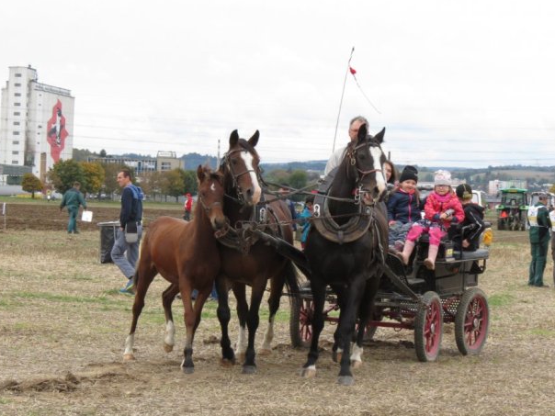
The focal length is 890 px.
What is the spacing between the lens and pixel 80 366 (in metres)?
8.91

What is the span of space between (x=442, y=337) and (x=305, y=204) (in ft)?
8.48

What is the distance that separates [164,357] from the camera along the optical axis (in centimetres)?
976

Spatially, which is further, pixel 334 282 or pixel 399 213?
pixel 399 213

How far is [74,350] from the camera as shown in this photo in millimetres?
9942

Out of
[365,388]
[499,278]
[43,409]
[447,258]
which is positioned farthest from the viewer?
[499,278]

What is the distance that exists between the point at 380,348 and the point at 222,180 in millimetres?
3588

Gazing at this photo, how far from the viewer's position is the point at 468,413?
7213 millimetres

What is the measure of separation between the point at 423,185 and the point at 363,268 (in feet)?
79.5

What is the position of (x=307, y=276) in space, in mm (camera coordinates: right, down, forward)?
(329, 759, 9751)

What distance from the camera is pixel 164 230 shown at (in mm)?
9865

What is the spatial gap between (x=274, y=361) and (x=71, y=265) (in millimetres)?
10888

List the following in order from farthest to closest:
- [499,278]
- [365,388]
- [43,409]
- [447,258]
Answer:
[499,278] > [447,258] > [365,388] > [43,409]

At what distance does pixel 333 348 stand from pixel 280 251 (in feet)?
4.70

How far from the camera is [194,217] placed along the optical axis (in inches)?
360

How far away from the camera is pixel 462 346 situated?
1058 centimetres

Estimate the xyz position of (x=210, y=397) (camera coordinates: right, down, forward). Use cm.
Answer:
(-57, 163, 763)

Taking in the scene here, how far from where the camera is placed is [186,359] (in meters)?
8.80

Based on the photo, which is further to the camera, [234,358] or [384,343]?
[384,343]

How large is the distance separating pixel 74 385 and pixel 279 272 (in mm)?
2926

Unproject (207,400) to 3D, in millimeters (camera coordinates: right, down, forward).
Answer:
(-590, 1620, 7437)

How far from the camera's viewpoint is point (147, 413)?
22.4 feet

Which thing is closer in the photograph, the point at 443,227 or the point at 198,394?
the point at 198,394
